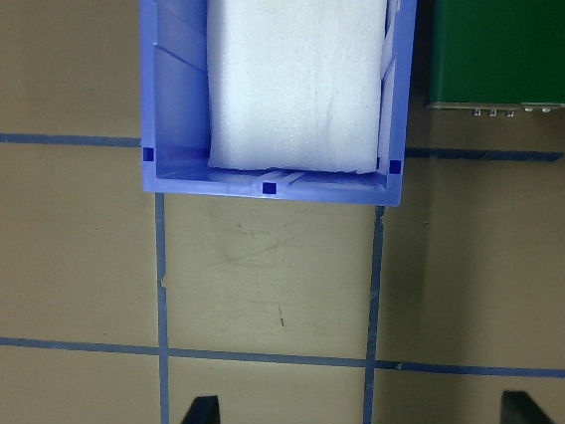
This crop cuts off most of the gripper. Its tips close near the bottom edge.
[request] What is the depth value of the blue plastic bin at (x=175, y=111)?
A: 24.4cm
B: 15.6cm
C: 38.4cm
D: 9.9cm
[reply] C: 38.4cm
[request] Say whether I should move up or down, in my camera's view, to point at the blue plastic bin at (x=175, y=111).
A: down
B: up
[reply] B: up
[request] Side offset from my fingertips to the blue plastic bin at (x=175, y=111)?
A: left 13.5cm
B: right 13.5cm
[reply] A: left 13.5cm
